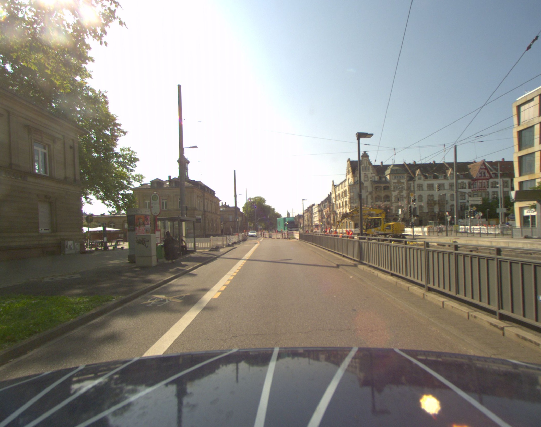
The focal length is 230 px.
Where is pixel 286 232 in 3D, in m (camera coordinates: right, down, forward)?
(2.74, 3.21, 37.37)

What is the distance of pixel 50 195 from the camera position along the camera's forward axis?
1642cm

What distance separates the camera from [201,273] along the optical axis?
380 inches

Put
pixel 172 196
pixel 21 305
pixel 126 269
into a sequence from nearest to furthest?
pixel 21 305 → pixel 126 269 → pixel 172 196

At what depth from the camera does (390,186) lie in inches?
2840

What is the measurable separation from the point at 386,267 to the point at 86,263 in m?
15.0

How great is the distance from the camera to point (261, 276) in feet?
27.5

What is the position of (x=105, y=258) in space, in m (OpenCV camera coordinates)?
(-10.67, 2.96, 15.27)

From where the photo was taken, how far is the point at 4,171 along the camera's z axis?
13658 millimetres

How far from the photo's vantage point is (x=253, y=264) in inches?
448

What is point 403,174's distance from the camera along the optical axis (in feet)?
237

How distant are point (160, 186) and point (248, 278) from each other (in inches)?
1744

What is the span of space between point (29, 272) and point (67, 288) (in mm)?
4990

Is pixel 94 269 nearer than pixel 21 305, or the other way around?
pixel 21 305

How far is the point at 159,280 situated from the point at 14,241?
12.4 meters

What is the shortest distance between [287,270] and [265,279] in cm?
154

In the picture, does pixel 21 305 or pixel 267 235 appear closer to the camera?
pixel 21 305

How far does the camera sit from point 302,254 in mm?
14355

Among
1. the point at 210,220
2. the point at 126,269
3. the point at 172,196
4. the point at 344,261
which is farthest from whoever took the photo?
the point at 210,220

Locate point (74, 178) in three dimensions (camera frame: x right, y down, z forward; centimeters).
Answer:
(-1494, -261, 1859)

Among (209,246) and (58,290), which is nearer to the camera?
(58,290)

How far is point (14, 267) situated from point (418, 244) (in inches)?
1040

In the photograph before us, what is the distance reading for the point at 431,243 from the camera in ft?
65.4
